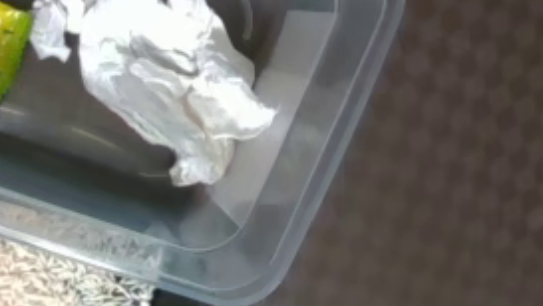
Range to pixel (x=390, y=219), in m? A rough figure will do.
0.35 m

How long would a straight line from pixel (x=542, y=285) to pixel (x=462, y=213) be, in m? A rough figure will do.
0.07 m

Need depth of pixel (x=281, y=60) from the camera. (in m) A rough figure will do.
0.28 m

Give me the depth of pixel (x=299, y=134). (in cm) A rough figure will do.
24 cm

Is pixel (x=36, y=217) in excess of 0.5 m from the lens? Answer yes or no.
no

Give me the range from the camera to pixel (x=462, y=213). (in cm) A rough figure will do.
36 cm

